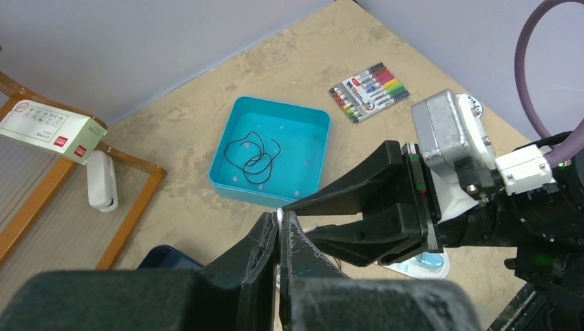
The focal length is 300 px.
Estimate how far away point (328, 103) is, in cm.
62.2
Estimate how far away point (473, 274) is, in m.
0.488
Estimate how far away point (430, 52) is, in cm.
70.2
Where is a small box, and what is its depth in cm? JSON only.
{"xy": [65, 132], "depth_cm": 35.9}
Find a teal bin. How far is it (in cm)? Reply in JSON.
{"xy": [288, 123], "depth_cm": 59.7}
